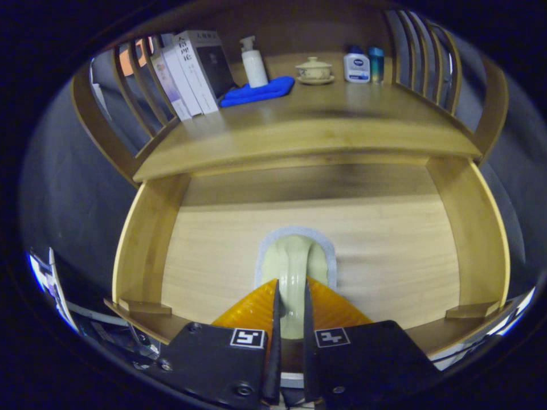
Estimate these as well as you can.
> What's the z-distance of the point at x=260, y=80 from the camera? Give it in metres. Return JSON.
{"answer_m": 0.327}
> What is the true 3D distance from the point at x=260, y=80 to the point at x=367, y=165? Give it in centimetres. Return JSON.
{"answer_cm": 32.8}
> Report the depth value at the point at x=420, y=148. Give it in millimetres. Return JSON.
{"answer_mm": 142}
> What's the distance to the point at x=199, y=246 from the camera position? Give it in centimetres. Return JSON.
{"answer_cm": 28.3}
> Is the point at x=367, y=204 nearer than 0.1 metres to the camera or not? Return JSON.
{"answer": false}
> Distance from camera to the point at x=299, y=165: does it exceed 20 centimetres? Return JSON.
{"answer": true}
